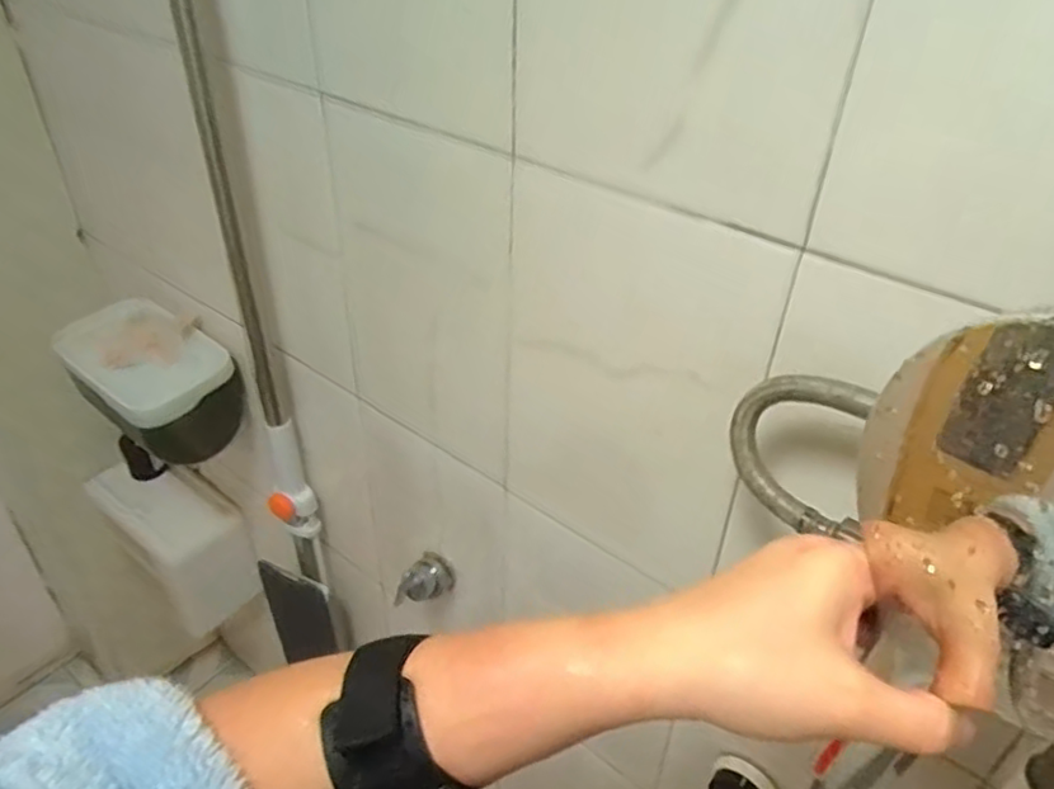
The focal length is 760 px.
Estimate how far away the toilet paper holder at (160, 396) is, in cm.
94.4
